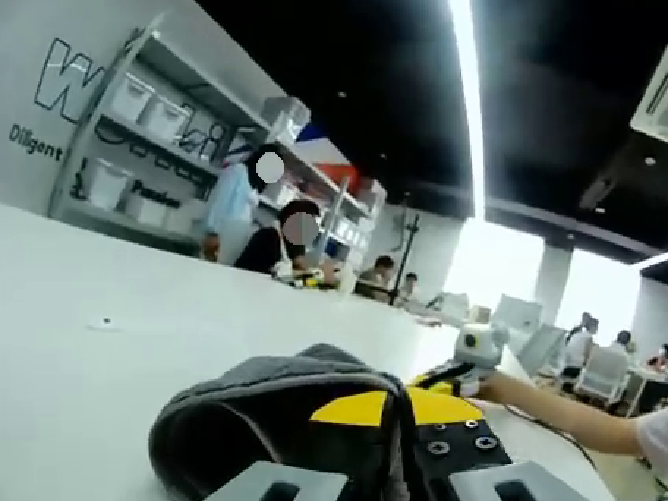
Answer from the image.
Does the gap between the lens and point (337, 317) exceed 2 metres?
No.
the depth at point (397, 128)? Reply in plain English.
Roughly 3.82 metres.
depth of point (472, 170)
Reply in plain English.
About 4.21 metres.
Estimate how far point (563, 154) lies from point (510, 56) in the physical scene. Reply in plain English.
About 1.62 metres.
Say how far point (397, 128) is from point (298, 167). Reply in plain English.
It comes to 1.43 metres.
